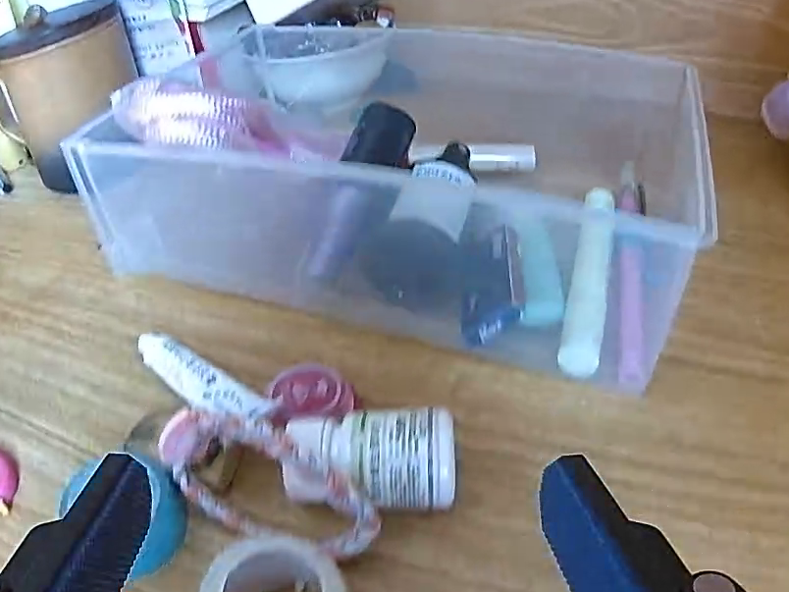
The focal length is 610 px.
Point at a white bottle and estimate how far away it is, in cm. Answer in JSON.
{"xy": [399, 457], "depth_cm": 16.3}
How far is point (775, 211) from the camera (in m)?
0.267
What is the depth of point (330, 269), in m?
0.229
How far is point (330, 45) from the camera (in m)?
0.335
